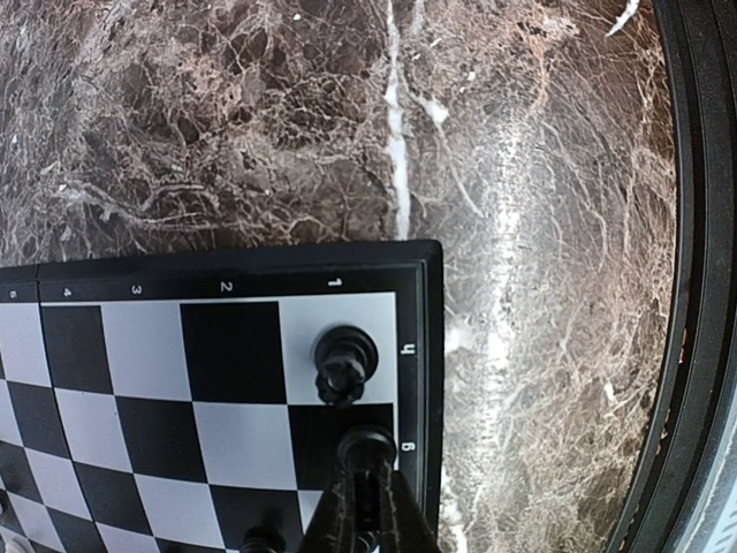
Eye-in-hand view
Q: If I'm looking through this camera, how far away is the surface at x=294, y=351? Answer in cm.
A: 11.2
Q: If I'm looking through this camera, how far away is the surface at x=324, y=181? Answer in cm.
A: 12.3
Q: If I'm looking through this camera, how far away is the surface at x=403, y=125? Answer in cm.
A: 12.1
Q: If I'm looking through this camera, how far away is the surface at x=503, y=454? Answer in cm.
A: 13.1
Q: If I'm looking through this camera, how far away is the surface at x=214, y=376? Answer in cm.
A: 11.3
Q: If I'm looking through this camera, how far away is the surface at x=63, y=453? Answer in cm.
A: 11.8
